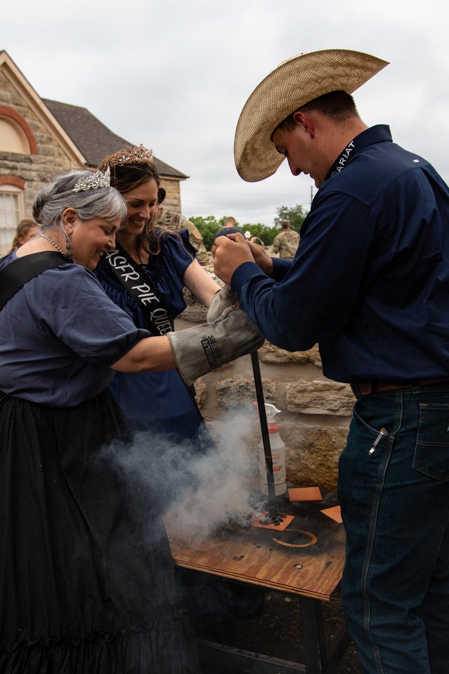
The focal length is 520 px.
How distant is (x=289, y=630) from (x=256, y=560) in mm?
894

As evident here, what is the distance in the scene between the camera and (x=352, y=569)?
1.58 m

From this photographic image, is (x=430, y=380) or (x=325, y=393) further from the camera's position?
(x=325, y=393)

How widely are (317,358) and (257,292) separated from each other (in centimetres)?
106

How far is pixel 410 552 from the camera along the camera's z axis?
4.89 feet

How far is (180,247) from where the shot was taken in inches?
102

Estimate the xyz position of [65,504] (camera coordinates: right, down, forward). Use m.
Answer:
(-0.55, 0.58, 1.83)

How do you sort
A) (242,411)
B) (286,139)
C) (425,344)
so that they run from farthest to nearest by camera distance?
(242,411), (286,139), (425,344)

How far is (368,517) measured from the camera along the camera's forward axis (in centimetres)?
152

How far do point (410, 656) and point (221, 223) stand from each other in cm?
4236

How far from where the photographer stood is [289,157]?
1.72 m

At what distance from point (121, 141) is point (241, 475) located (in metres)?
24.6

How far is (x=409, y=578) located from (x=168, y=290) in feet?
5.13

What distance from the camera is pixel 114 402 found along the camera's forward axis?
6.92 feet

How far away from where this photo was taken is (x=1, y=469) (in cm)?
182

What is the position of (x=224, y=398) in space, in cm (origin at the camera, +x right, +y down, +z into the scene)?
(0, 35, 296)

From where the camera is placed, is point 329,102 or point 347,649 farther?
point 347,649

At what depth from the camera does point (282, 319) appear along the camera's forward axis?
1499 millimetres

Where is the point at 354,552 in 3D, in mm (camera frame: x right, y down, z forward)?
(390, 646, 1571)

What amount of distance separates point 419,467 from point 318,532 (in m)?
0.88

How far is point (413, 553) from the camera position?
4.92ft

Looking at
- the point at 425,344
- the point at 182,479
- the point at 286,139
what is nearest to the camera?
the point at 425,344

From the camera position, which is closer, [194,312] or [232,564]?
[232,564]
